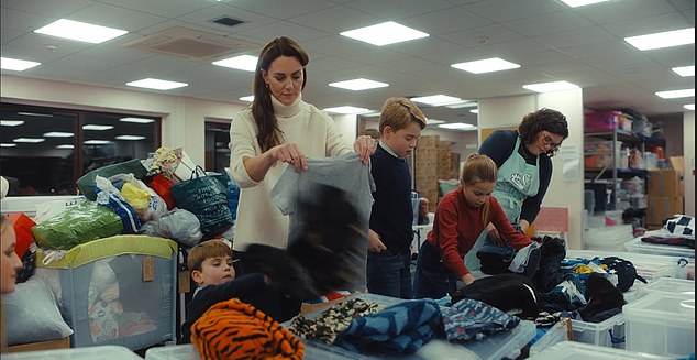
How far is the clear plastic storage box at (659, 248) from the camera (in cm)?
302.2
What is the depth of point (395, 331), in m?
1.069
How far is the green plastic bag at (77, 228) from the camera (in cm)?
246.3
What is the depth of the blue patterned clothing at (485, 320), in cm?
117.9
